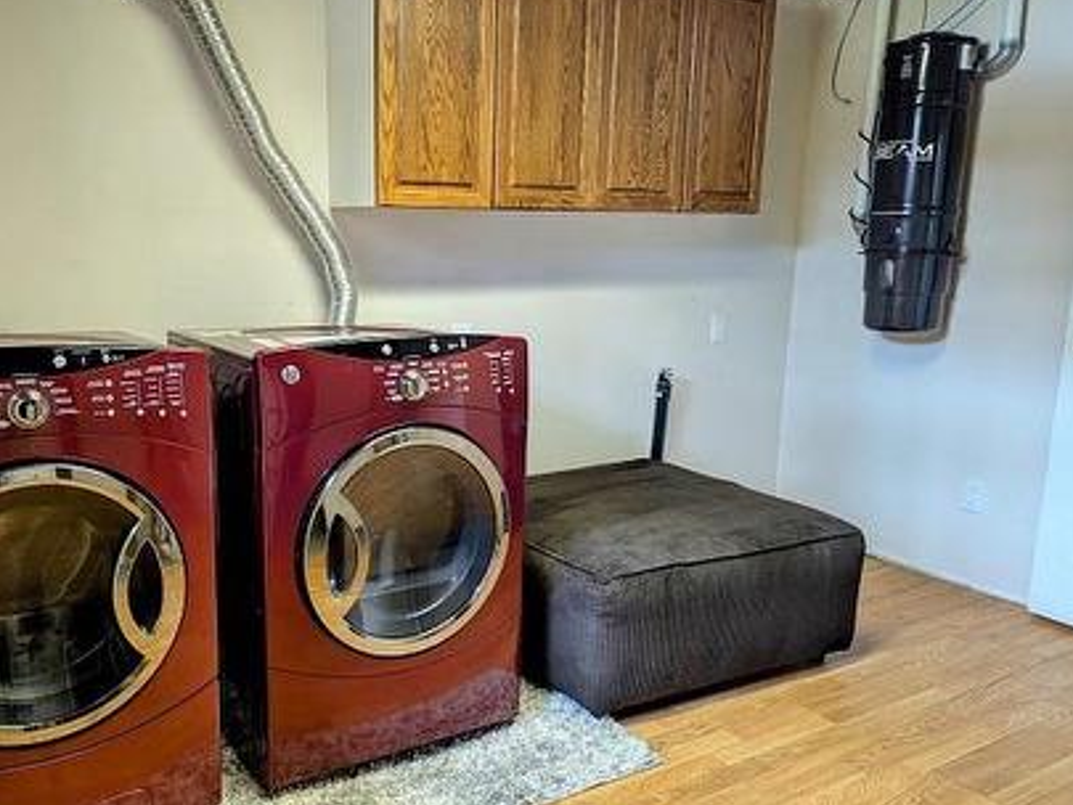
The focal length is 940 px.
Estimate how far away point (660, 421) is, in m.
3.75
